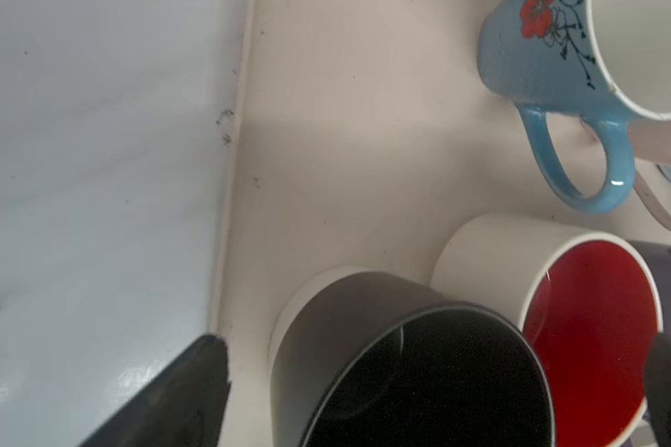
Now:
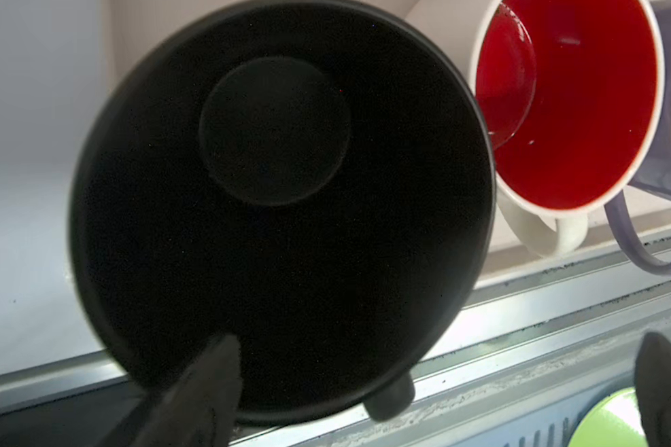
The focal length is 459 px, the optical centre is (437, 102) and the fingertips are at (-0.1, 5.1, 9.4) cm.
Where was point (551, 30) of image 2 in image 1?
[577, 291]
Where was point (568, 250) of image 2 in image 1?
out of view
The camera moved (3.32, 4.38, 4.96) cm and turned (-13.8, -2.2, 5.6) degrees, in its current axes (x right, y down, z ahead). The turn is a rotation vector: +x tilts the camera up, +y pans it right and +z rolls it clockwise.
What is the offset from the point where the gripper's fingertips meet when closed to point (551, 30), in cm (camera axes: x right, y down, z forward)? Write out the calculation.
Match in image 1: (577, 291)
Lens distortion: small, but non-square pixels can throw off triangulation
Estimated depth ≈ 20.9 cm
Right of the camera ≈ 5.2 cm
Down from the camera ≈ -3.0 cm
From the fingertips = (right, down, depth) − fingertips = (5.2, -3.0, 20.9) − (-0.1, 5.1, 9.4) = (5.3, -8.1, 11.5) cm
If I closed now, would that point be between the fingertips? no
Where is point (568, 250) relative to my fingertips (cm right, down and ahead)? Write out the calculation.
Match in image 1: out of view, so can't triangulate
Estimated depth ≈ 18.3 cm
Right of the camera ≈ 5.3 cm
Down from the camera ≈ 5.5 cm
From the fingertips = (right, down, depth) − fingertips = (5.3, 5.5, 18.3) − (-0.1, 5.1, 9.4) = (5.4, 0.4, 8.9) cm
If I closed now, would that point be between the fingertips? no
